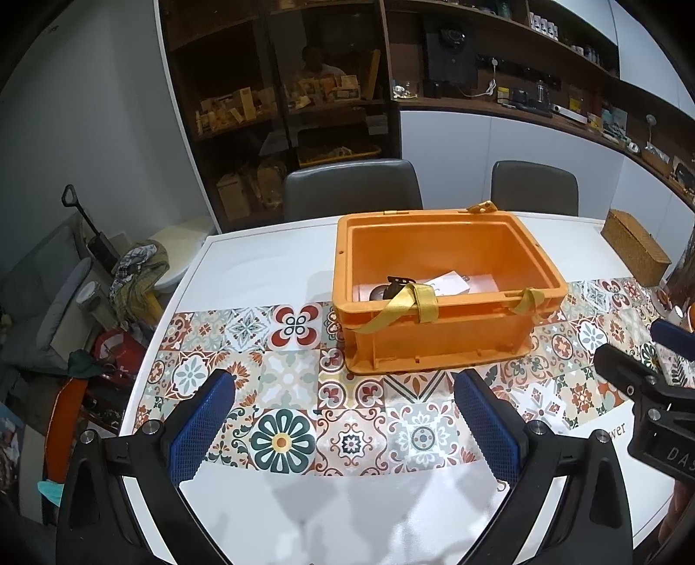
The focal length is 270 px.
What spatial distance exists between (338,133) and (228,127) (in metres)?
0.571

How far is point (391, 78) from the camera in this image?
2.486ft

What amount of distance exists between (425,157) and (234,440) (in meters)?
1.051

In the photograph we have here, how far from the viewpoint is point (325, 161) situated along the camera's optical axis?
1035 mm

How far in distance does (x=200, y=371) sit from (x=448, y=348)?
1.299 feet

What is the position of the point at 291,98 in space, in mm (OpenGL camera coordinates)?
(-234, 872, -927)

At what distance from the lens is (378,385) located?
355 mm

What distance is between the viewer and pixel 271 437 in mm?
314

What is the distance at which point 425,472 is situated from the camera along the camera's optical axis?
26.2 centimetres

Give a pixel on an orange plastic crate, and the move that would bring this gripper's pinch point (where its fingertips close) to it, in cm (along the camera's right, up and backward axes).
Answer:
[439,343], offset (12.5, -2.9, -20.1)

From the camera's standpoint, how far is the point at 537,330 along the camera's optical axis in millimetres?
371

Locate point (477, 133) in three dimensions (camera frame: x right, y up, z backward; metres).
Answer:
(0.526, 0.642, -0.821)

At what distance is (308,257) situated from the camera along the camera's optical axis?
573 mm

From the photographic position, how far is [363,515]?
233 mm

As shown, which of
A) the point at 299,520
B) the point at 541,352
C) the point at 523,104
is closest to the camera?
the point at 299,520

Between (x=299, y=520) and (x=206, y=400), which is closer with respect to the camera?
(x=206, y=400)

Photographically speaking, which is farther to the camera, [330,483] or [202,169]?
[202,169]

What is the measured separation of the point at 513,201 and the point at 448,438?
675 millimetres
